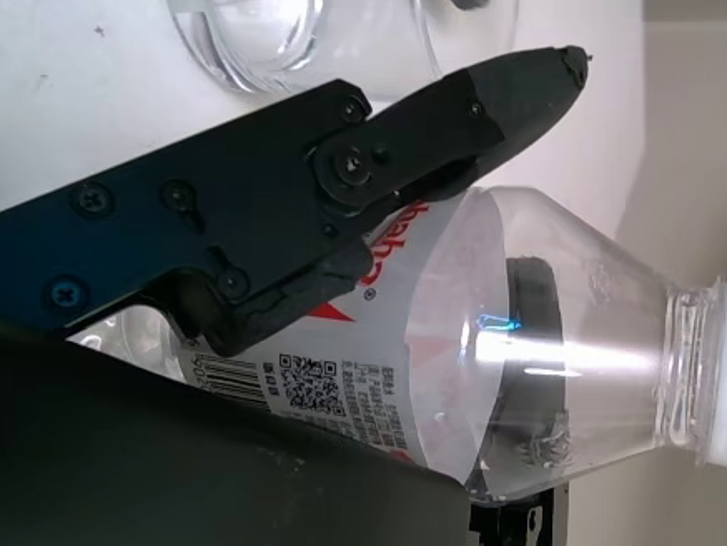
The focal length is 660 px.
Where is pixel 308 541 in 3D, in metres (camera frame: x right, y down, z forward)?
(-0.006, 0.029, 0.069)

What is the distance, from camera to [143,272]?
7.6 cm

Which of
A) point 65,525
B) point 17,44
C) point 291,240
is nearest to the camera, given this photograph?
point 65,525

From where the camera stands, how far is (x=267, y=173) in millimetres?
85

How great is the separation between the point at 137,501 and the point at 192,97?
0.166m

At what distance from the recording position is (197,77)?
0.203 metres

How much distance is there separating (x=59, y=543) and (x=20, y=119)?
13.6 cm

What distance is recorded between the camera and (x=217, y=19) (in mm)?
203

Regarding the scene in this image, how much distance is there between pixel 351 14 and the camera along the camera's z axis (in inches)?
9.97

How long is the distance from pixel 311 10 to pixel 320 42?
0.035ft

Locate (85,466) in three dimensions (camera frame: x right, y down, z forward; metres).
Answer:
(-0.022, 0.016, 0.054)

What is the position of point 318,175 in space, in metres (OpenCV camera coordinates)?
(-0.006, -0.013, 0.087)

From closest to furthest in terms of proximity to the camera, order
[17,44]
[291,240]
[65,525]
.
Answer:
1. [65,525]
2. [291,240]
3. [17,44]

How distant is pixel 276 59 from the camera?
22.2cm

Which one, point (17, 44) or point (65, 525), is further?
point (17, 44)

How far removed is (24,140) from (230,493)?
131 mm

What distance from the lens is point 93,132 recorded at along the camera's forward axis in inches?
7.00

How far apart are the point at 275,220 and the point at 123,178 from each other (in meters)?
0.018

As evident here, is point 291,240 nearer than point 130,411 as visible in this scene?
No

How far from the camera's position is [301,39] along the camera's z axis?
0.231 metres

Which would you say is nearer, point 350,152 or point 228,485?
point 228,485

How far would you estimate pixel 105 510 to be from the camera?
0.179 ft

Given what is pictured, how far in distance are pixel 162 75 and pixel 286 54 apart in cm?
4.8
